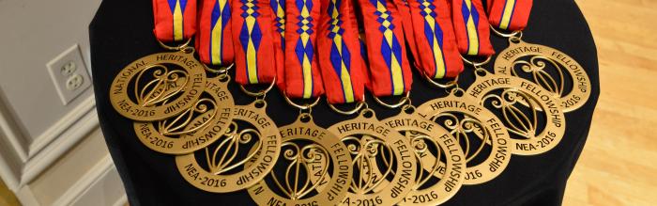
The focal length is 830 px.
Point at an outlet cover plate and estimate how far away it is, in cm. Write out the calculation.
Location: (65, 76)
Edge pixels: (68, 48), (68, 103)
Apparent size = 103 - 48 = 55 px
Physical size ≈ 11.0 cm
Distance from the camera = focal length · physical size / apparent size = 830 · 11.0 / 55 = 166.0 cm
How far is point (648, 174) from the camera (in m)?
1.914
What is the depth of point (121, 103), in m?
1.232
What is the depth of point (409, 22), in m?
1.327
